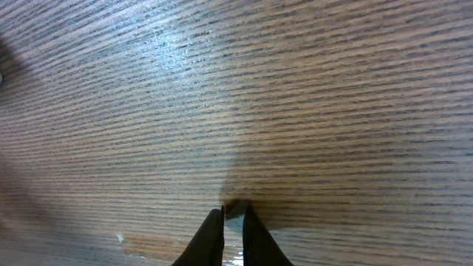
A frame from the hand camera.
Estimate the sideways and vertical offset of the whitish cube at pixel (233, 210) from the gripper's line of sight. I need it in centimeters. Number only. Use signs: + is left and up. 0.0, 0.1
So how far away from us is the whitish cube at pixel (233, 210) in this picture in centimeters? Number only. 9.8
